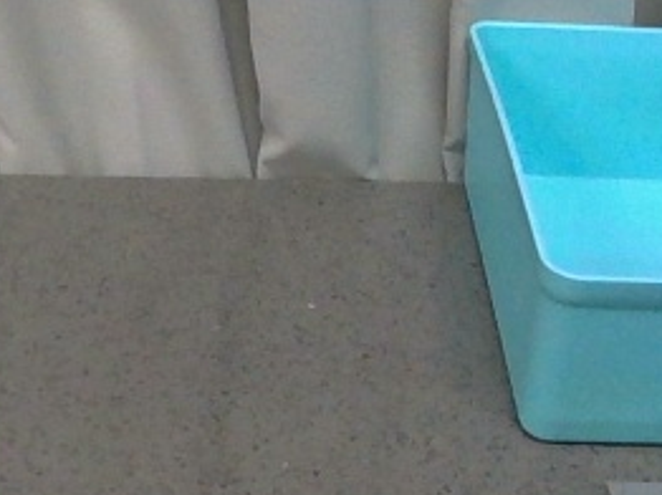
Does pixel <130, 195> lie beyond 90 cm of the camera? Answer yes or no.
No
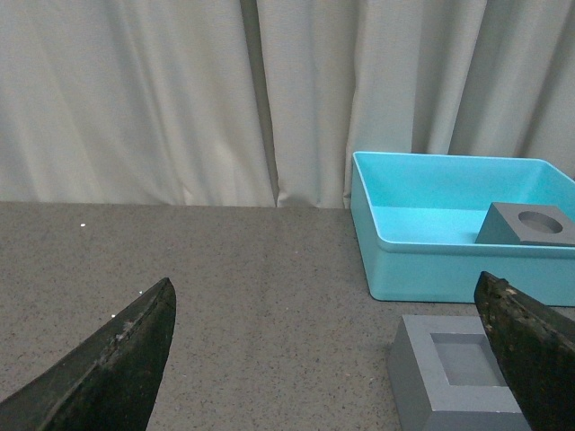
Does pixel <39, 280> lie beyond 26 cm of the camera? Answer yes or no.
Yes
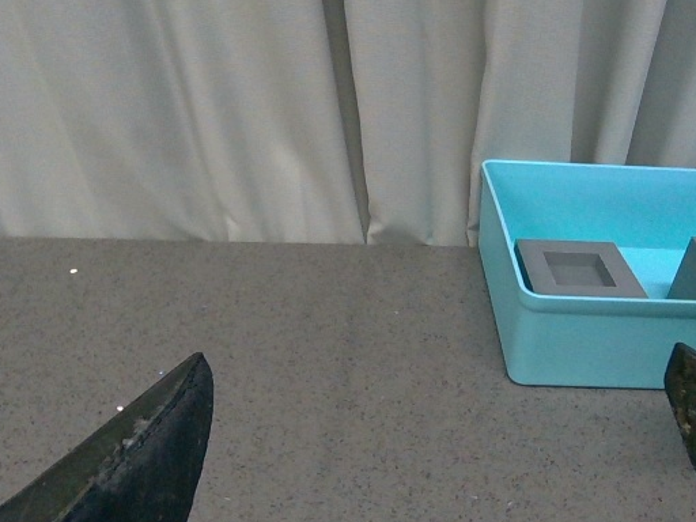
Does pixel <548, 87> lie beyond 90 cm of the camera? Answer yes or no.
No
